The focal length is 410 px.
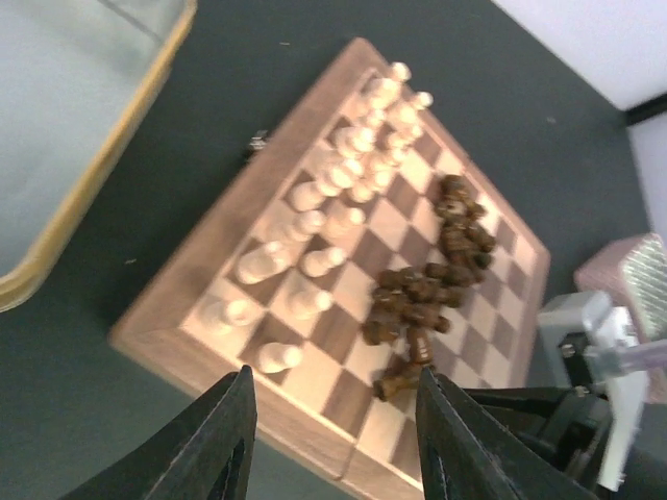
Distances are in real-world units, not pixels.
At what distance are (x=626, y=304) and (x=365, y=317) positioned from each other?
0.369 m

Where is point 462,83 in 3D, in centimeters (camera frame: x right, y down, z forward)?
(14.0, -18.6, 44.7)

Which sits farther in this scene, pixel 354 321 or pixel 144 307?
pixel 354 321

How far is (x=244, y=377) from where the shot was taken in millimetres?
90

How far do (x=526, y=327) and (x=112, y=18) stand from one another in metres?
0.388

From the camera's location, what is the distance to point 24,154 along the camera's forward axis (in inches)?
7.75

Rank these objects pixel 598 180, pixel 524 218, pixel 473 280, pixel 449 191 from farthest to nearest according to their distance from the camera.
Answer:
pixel 598 180 > pixel 524 218 > pixel 449 191 > pixel 473 280

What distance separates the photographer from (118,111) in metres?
0.227

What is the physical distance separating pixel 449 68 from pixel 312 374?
1.205 feet

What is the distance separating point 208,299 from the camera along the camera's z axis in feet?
0.686

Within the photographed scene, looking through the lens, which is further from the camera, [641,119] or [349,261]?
[641,119]

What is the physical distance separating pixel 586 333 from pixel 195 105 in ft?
0.816

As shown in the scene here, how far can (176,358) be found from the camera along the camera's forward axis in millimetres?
194

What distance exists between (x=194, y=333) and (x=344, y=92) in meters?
0.204

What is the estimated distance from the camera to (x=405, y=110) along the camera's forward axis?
32.5 cm

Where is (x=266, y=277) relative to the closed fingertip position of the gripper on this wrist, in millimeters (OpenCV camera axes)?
(-36, -20, 115)

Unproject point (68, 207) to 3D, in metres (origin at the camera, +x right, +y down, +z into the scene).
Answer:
(-0.102, -0.017, 0.155)

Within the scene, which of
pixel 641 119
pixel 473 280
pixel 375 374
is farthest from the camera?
pixel 641 119

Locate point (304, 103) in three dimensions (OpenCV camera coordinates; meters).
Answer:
(-0.021, -0.102, 0.278)

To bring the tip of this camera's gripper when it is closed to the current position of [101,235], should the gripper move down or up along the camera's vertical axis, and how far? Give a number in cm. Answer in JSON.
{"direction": "up", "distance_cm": 4.2}

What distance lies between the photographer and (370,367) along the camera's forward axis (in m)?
0.257

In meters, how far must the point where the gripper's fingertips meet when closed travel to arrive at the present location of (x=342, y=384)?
0.153

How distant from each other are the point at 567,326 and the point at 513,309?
0.628 feet

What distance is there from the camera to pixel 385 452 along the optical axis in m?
0.248

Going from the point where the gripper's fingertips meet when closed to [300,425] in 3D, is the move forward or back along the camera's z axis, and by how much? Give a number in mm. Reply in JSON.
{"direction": "forward", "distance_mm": 125}

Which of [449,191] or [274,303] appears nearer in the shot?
[274,303]

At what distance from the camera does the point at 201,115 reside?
0.845 ft
